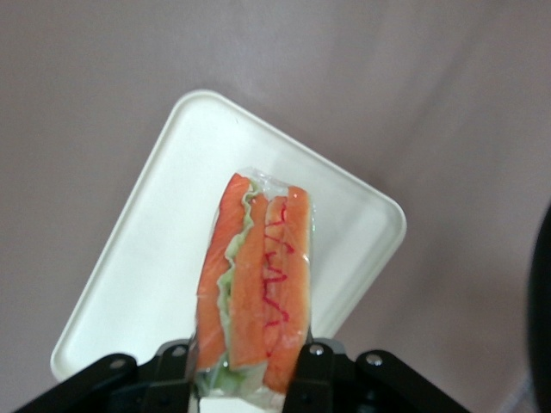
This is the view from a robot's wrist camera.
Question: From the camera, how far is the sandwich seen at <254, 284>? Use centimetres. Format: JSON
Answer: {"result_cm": 13.9}

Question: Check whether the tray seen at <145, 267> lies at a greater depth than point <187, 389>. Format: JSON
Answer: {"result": true}

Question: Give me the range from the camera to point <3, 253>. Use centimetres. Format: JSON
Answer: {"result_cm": 36.2}

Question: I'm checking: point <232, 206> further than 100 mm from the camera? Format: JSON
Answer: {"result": true}

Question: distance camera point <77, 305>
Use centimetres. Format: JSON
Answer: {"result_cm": 37.7}

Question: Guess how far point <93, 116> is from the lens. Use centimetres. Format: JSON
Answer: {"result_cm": 32.6}

